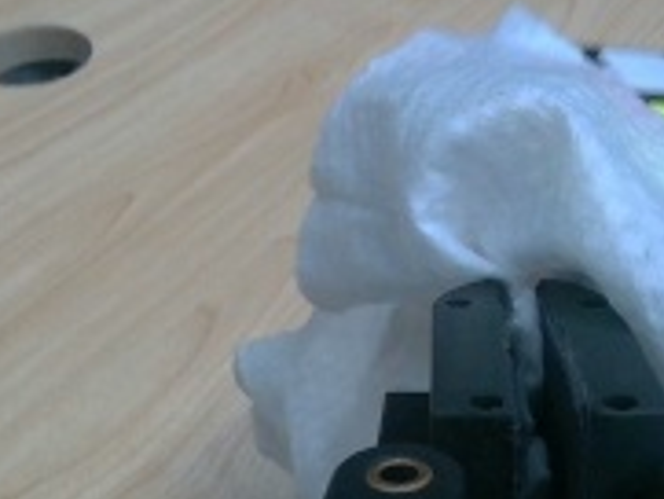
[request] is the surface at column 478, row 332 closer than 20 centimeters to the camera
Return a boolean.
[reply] true
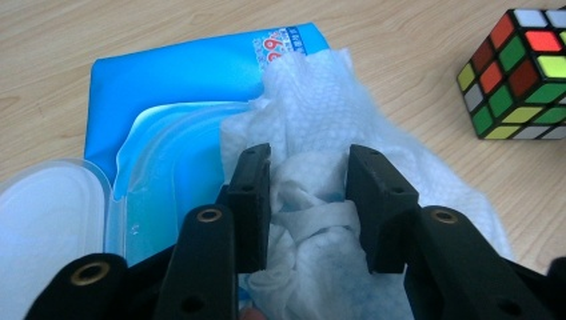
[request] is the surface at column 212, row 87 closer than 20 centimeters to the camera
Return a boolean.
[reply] true
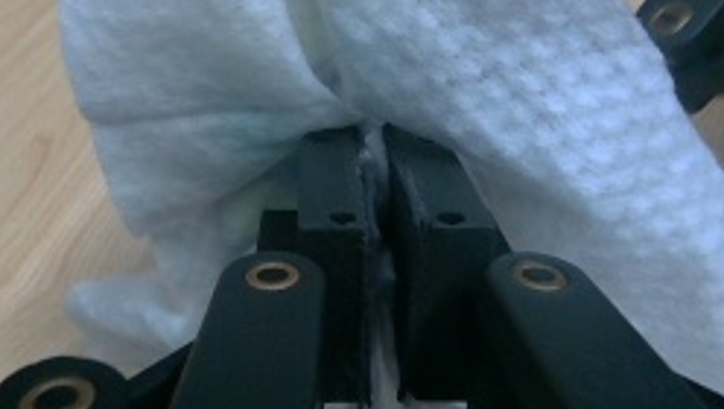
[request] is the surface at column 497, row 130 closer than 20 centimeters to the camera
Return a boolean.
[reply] true
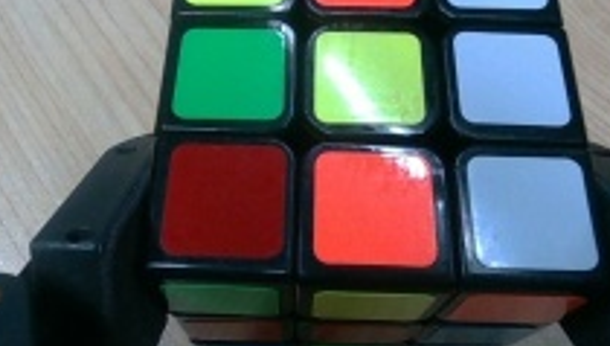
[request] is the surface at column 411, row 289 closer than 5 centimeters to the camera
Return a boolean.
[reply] false
